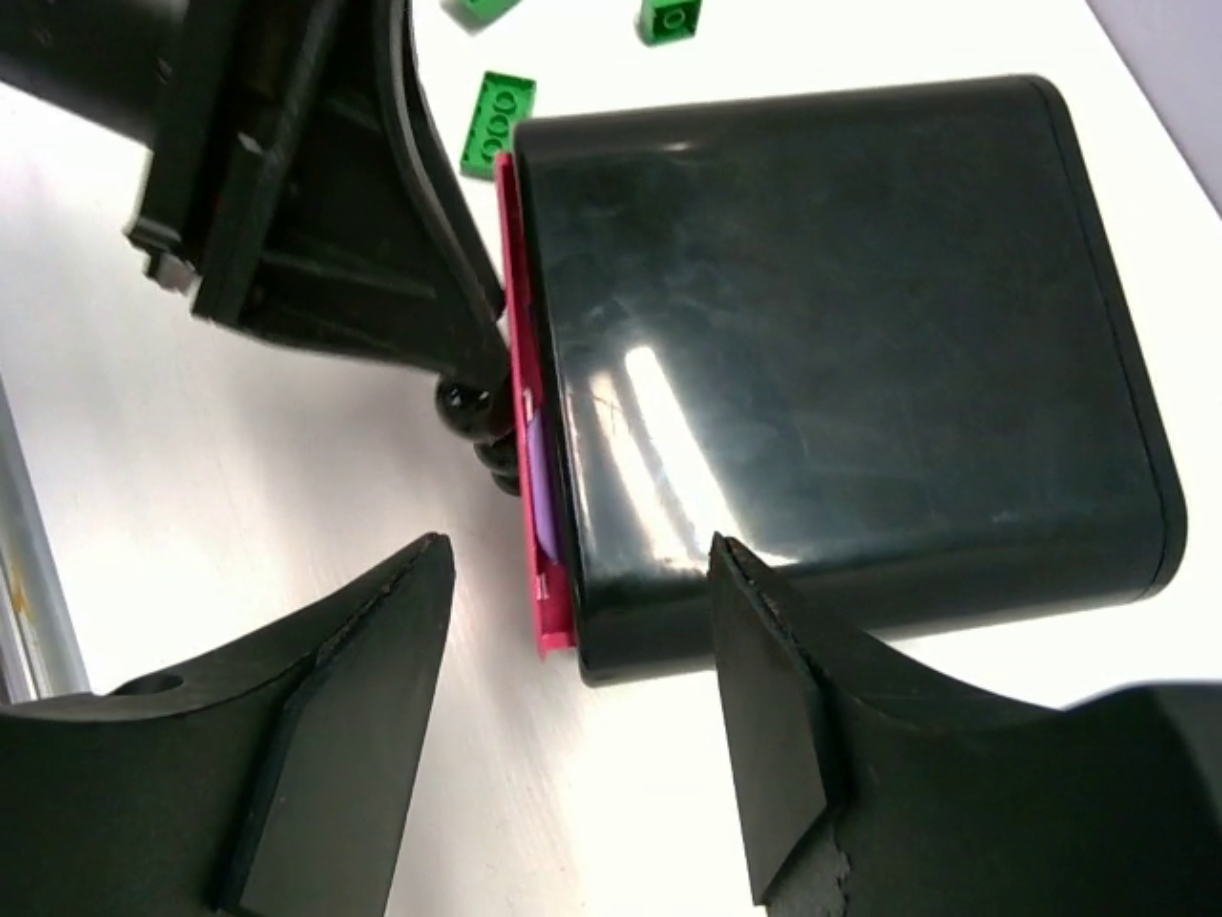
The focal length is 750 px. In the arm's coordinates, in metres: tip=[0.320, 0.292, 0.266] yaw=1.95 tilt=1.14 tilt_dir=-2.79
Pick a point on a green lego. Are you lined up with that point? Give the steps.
Green lego: at (506, 96)
Going straight down, the gripper lands at: (574, 584)
Error right in the image ≈ -0.044 m
Error up in the image ≈ 0.303 m
Image right, in the arm's axes = (cos(yaw), sin(yaw)) = (cos(1.95), sin(1.95)) = (-0.370, 0.929)
Image up, in the arm's axes = (-sin(yaw), cos(yaw)) = (-0.929, -0.370)
Move = error right × image right + error up × image up = -0.044 × (-0.370, 0.929) + 0.303 × (-0.929, -0.370) = (-0.265, -0.153) m
Goal = tip + move = (0.320, 0.292) + (-0.265, -0.153) = (0.055, 0.139) m
Length of the move = √((-0.265)² + (-0.153)²) = 0.306 m
Lined up (within 0.02 m)? 0.306 ≥ 0.02, so no
